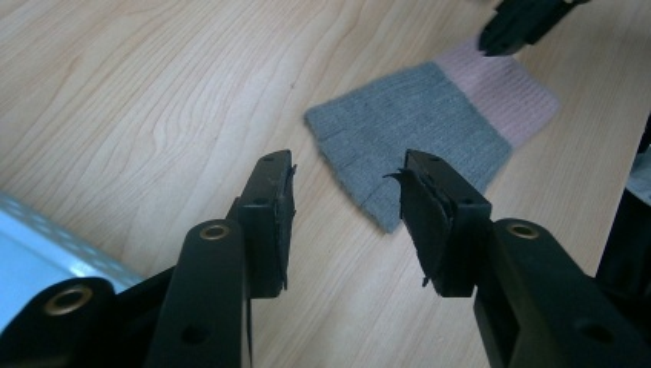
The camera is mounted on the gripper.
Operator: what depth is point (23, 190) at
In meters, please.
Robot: 0.184
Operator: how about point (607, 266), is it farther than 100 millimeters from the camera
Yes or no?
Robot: Yes.
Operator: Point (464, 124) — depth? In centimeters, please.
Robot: 23.4
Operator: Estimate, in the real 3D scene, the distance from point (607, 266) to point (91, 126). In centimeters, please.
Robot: 34.1
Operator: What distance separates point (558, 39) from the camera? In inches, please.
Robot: 10.7
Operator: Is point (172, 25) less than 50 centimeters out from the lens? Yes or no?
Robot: Yes.
